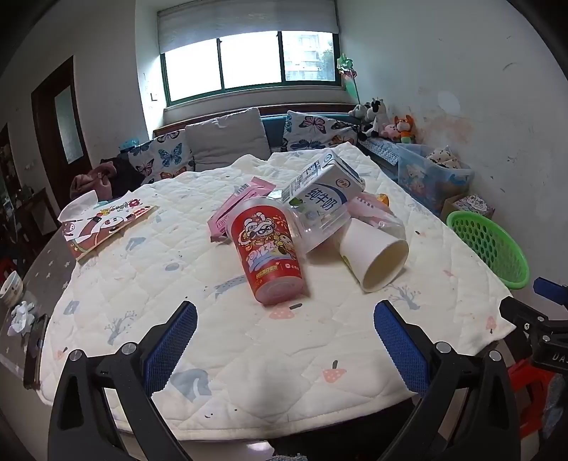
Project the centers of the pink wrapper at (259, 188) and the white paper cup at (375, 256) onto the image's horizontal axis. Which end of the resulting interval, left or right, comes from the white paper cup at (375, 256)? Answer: right
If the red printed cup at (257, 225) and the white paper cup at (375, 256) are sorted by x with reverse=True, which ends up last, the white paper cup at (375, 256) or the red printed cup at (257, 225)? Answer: the red printed cup
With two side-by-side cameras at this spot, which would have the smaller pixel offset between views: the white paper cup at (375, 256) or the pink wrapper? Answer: the pink wrapper
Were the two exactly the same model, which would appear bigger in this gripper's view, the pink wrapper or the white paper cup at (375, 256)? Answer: the white paper cup
